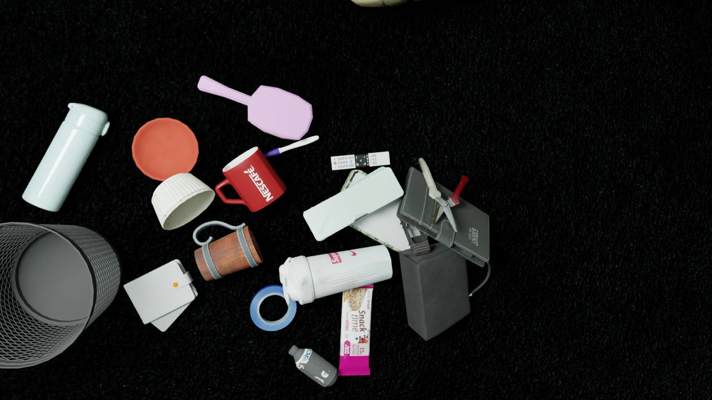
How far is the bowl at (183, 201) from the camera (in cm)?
96.9
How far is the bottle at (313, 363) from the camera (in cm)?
104.2
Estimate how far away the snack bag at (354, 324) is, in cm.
107.3
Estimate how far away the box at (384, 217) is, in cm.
106.7
